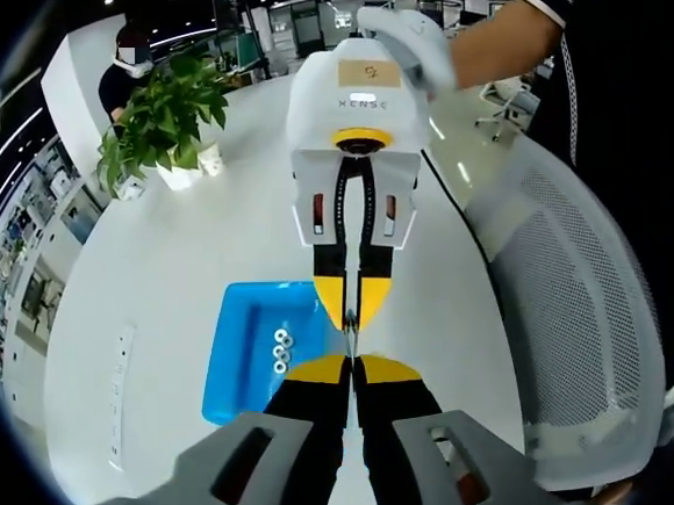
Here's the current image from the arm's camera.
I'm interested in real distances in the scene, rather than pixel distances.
dist point x=359, y=53 to point x=535, y=137?
about 29.1 centimeters
If I'm looking through this camera, how far away is point x=408, y=333?
about 26.0 centimeters
camera-to-point x=535, y=137 minus camera-to-point x=359, y=53?
about 13.6 centimeters
Am I right that point x=413, y=43 is closer to the camera than point x=402, y=334, or not? (Y/N)
Y
